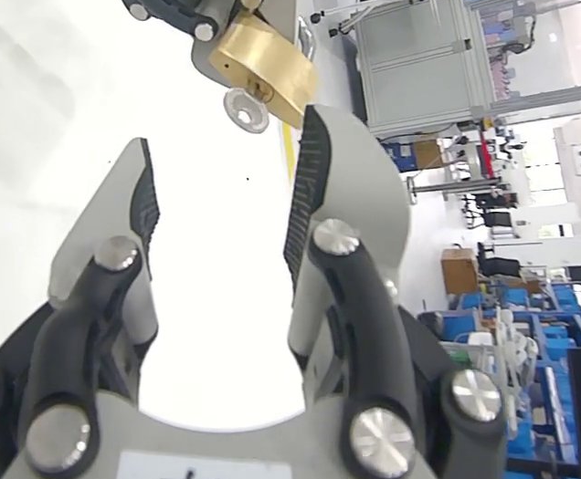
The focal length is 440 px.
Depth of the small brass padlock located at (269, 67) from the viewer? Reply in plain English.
Relative to the camera, the small brass padlock located at (269, 67) sits at a depth of 16.9 centimeters.
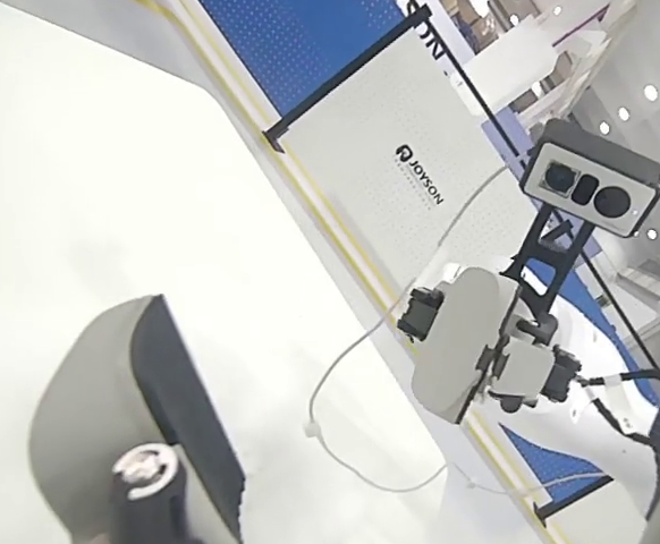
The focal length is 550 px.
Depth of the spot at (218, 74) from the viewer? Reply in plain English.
Relative to the camera, the spot at (218, 74) sits at a depth of 347.4 centimeters.
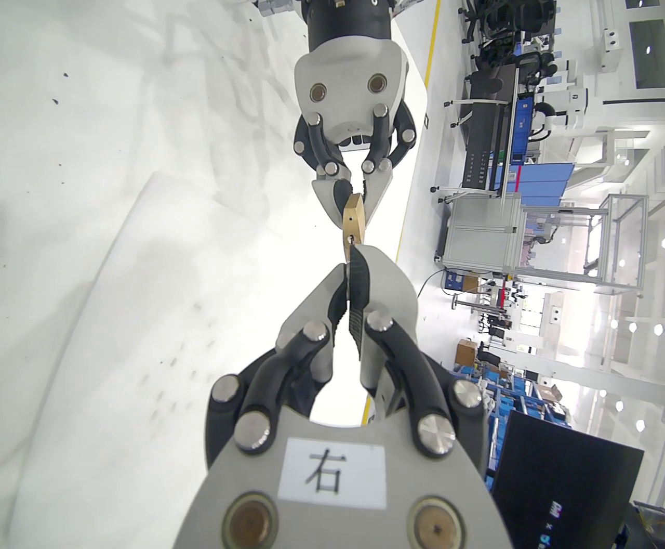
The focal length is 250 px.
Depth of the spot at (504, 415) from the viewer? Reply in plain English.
Relative to the camera, the spot at (504, 415) sits at a depth of 333.3 centimeters.
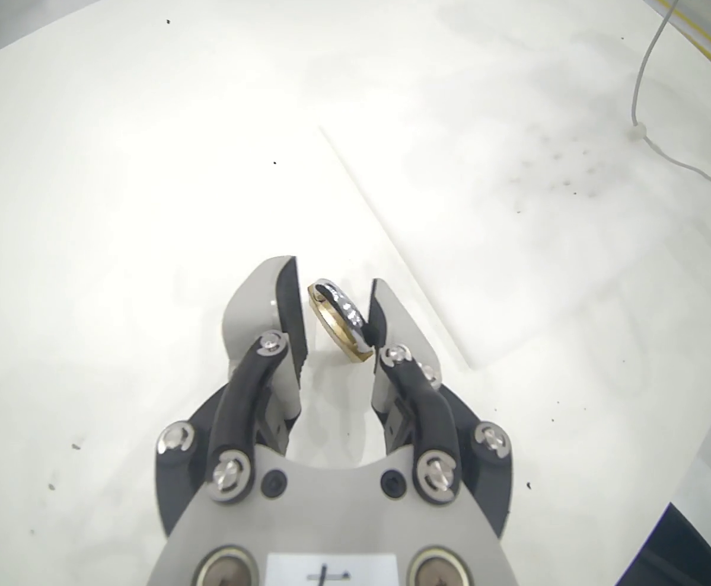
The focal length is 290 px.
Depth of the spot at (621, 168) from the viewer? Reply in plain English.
Relative to the camera, the spot at (621, 168) sits at a depth of 23.2 centimeters.
